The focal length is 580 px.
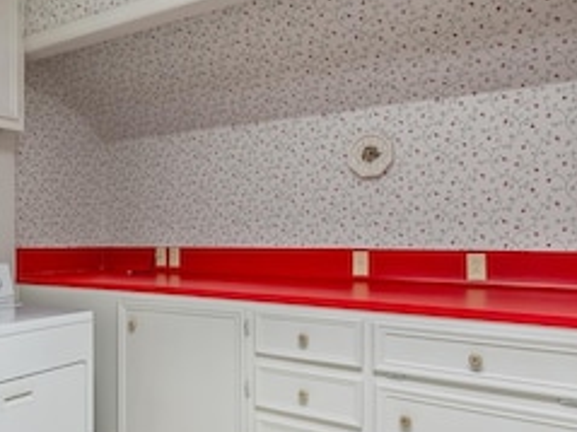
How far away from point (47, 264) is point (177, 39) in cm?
140

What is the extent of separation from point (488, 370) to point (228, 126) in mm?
1936

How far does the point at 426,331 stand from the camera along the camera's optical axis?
74.2 inches

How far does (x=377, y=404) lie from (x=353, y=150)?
1310 mm

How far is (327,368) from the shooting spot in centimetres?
205

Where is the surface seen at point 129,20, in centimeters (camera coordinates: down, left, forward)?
(-83, 70, 242)

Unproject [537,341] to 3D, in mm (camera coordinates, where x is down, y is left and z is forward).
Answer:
(354, -663, 1730)

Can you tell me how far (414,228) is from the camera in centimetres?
275

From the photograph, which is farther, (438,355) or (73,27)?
(73,27)

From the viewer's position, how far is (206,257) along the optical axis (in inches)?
128

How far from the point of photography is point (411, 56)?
2.61 m

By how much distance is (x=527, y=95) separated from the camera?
2.53 meters

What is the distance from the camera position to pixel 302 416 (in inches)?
81.4

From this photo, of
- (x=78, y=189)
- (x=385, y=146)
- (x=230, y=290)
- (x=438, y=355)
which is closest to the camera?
(x=438, y=355)

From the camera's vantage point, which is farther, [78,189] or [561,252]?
[78,189]

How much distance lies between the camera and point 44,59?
302 centimetres

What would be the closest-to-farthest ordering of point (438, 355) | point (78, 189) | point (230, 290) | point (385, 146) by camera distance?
point (438, 355)
point (230, 290)
point (385, 146)
point (78, 189)

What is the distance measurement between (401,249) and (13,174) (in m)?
1.97

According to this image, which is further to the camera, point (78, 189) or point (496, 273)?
point (78, 189)

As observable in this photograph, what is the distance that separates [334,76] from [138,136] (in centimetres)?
130

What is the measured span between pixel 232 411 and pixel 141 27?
166cm

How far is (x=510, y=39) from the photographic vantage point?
2449 millimetres

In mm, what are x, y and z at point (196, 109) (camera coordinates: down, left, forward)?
(-578, 532, 3173)
